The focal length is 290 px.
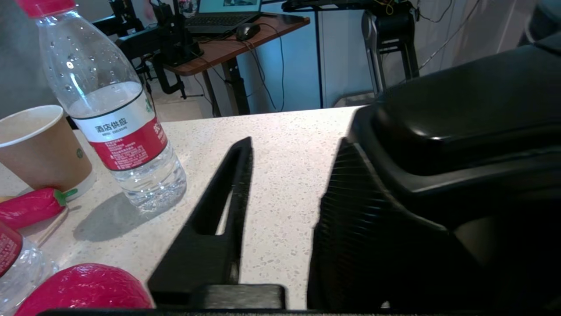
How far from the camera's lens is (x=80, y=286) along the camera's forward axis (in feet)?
0.549

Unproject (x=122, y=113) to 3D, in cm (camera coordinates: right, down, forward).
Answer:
(-13.2, -4.1, 23.6)

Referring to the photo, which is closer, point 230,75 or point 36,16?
point 36,16

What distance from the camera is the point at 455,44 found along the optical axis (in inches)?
51.34

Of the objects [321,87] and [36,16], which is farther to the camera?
[321,87]

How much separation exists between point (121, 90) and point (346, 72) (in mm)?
1497

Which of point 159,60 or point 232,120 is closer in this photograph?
point 232,120

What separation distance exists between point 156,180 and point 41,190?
0.438 ft

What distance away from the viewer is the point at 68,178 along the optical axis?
320 millimetres

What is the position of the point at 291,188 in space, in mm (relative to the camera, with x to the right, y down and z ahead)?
(12, 29, 304)

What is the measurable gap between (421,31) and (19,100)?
2357 mm

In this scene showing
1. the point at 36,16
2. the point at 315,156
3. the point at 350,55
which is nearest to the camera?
the point at 36,16

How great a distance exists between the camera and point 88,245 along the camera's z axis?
280 mm

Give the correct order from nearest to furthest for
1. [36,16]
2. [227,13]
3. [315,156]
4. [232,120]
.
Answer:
[36,16] < [315,156] < [232,120] < [227,13]

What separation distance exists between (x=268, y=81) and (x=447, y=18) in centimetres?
91.9

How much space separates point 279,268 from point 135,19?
1.126 metres

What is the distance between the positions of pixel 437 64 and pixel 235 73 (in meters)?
0.984

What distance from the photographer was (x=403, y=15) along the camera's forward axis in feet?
3.472

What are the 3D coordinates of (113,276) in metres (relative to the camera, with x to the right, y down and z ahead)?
(-0.107, 0.074, 0.180)

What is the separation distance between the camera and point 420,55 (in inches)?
53.45

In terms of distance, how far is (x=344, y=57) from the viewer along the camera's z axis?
1519 mm

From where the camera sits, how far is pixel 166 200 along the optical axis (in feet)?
0.996

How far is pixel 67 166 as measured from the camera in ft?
1.033
